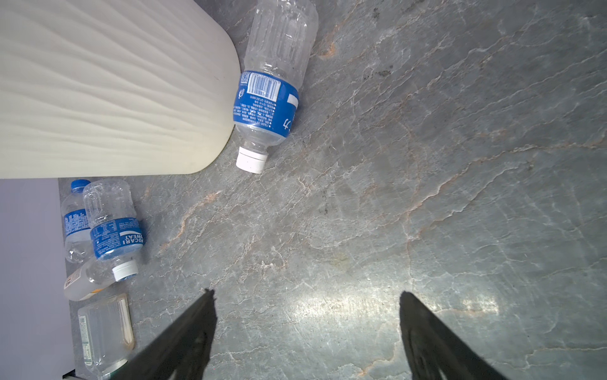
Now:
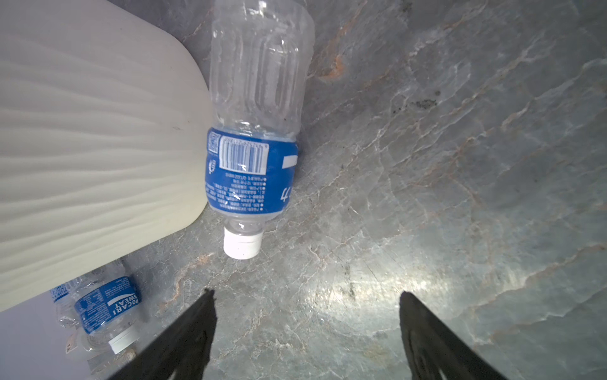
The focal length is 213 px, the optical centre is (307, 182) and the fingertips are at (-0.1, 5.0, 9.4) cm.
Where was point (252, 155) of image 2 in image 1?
[269, 85]
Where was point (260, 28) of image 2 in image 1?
[285, 9]
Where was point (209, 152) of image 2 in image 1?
[240, 84]
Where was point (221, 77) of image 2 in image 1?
[257, 37]
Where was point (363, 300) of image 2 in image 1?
[333, 216]
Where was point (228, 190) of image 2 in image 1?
[250, 107]
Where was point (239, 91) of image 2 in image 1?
[267, 45]
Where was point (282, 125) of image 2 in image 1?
[290, 72]
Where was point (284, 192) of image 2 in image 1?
[286, 122]
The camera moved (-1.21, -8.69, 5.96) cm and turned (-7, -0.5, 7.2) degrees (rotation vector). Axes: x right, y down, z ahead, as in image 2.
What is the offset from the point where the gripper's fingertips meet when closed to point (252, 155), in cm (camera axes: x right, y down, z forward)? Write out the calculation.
Match in image 1: (269, 85)
Lens distortion: small, but non-square pixels can throw off triangulation
Depth by eye ≈ 12.8 cm
Right of the camera = (x - centre x) * depth / focal length = (252 - 307) * 12.8 / 213 = -3.3 cm
Down from the camera = (y - centre y) * depth / focal length = (155 - 182) * 12.8 / 213 = -1.6 cm
From the fingertips = (right, down, depth) - fingertips = (-3.3, -1.6, 12.8) - (-0.1, 5.0, 9.4) = (-3.2, -6.6, 3.4) cm
If I closed now, would that point be between the fingertips? no
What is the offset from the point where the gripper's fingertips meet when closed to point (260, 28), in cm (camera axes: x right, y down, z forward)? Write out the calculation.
Match in image 1: (285, 9)
Lens distortion: small, but non-square pixels can throw off triangulation
Depth by eye ≈ 11.5 cm
Right of the camera ≈ -2.6 cm
Down from the camera ≈ -7.8 cm
From the fingertips = (right, down, depth) - fingertips = (-2.6, -7.8, 11.5) - (-0.1, 5.0, 9.4) = (-2.5, -12.8, 2.1) cm
If I closed now, would that point be between the fingertips? no
